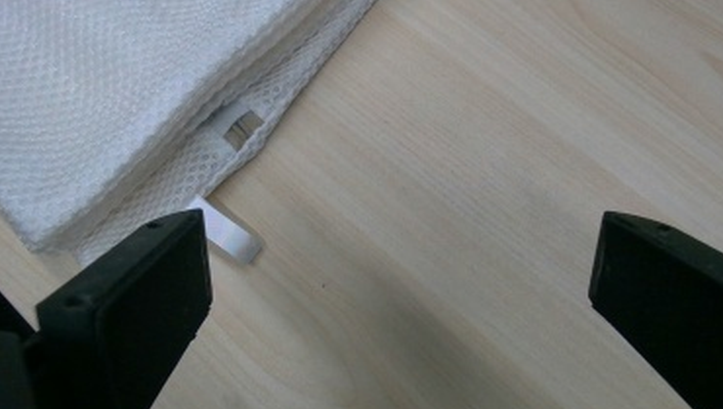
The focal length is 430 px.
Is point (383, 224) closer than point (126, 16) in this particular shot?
Yes

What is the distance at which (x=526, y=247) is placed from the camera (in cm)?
16.1

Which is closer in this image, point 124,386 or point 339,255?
point 124,386

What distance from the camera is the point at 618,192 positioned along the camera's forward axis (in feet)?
0.54

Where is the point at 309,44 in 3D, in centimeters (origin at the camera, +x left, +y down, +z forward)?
(2.2, -6.7, 17.7)

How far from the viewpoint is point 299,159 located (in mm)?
171

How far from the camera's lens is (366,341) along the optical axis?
155mm

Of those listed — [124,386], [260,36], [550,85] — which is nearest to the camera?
[124,386]

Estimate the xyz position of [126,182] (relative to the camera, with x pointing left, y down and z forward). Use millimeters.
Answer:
(82, -8, 148)

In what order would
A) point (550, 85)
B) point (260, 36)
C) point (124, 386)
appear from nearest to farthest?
point (124, 386) → point (260, 36) → point (550, 85)

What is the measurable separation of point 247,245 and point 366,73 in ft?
0.28

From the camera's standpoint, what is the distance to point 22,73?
0.17m

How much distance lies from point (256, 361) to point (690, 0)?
234 mm

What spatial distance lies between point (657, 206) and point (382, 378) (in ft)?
0.41

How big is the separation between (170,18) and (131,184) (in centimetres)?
7.7

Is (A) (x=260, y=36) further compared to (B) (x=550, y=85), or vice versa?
(B) (x=550, y=85)

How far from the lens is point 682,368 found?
0.07 m

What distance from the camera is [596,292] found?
8.9cm

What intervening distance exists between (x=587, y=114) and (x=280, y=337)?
0.491 feet

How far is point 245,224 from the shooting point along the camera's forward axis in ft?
0.55

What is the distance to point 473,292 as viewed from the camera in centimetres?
15.8

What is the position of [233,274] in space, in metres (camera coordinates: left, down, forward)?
(0.049, 0.027, 0.162)
